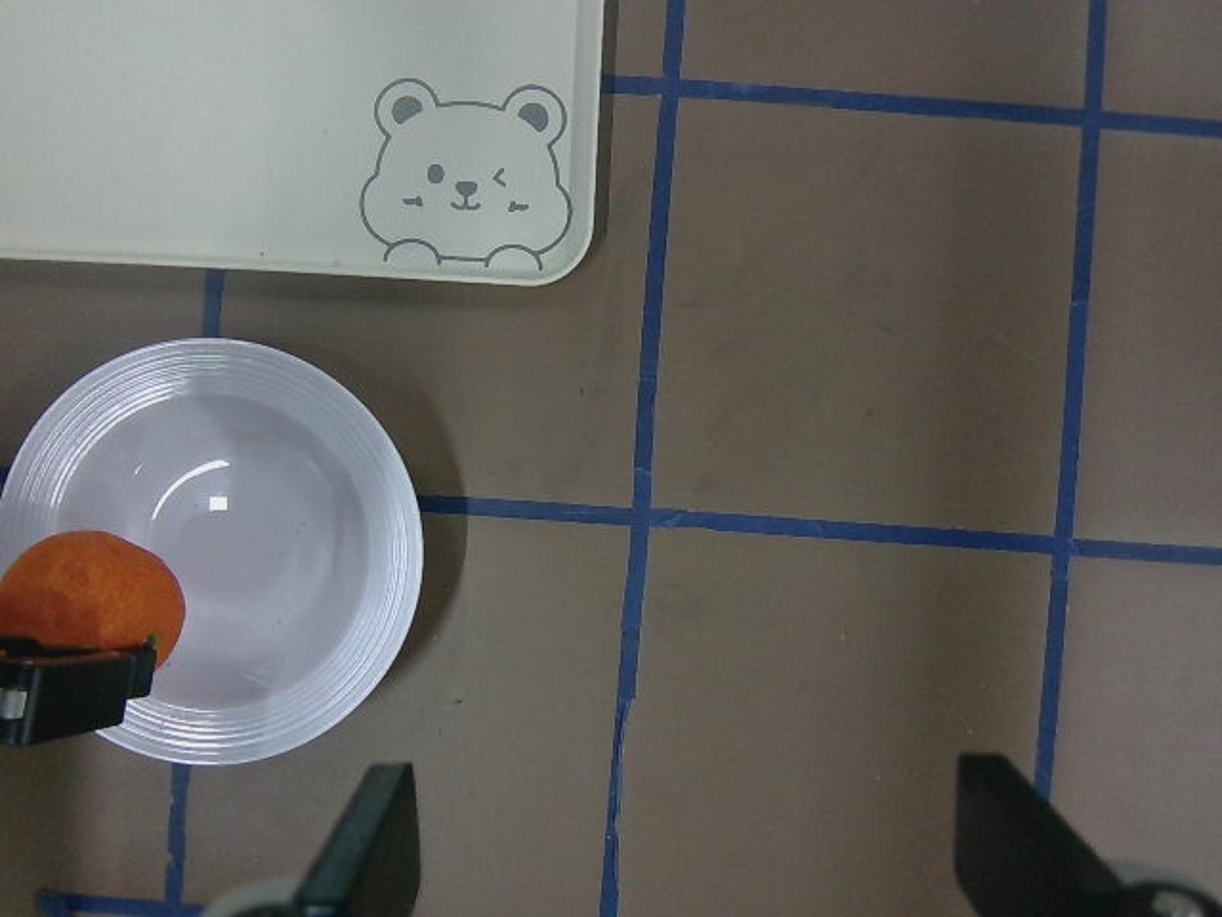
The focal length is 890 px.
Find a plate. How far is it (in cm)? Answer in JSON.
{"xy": [218, 453], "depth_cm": 48.3}
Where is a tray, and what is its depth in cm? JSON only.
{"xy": [375, 138], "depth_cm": 48.8}
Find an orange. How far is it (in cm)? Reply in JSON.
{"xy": [96, 591], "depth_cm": 39.3}
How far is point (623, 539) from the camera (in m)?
0.496
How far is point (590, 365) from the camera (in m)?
0.494
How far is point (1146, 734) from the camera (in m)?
0.500
